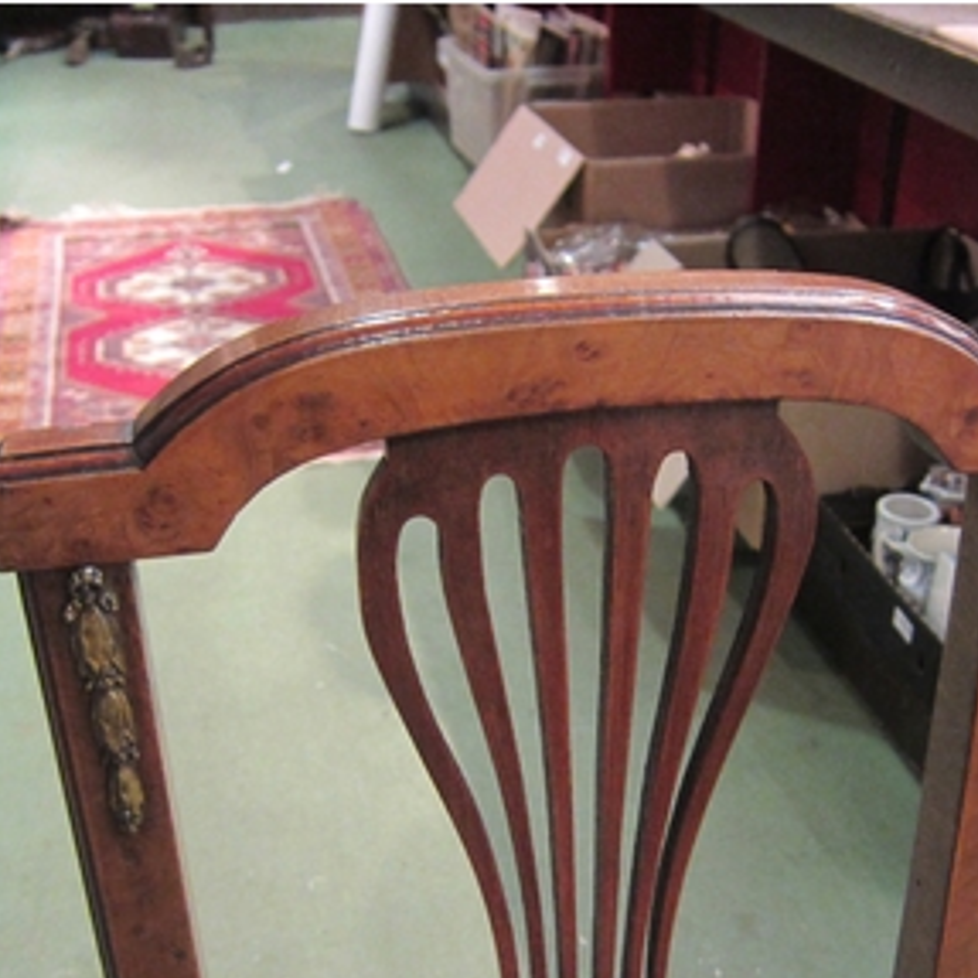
Prompt: The plastic crate at 502,93 to the cardboard box at 611,168, how far?
a: 0.7 ft
b: 1.4 ft
c: 3.0 ft
Response: c

Prompt: Could you figure out which of the plastic crate at 502,93 and the cardboard box at 611,168 is farther away?
a: the cardboard box
b: the plastic crate
Response: b

Prompt: Which object has the greater depth, point 734,816 or point 315,376?
a: point 315,376
b: point 734,816
Response: b

Prompt: How far do you reckon point 117,836 is from point 734,816?
a: 6.5 ft
b: 2.2 ft
c: 3.8 ft
d: 11.3 ft
Response: c

Prompt: Need the farther of point 117,836 and point 874,819 from the camera.
a: point 117,836
b: point 874,819
Response: b

Prompt: Judging from the image, how far is point 315,376 from point 874,819?
a: 27.2 ft
b: 14.6 ft
c: 4.2 ft
d: 7.8 ft
Response: c

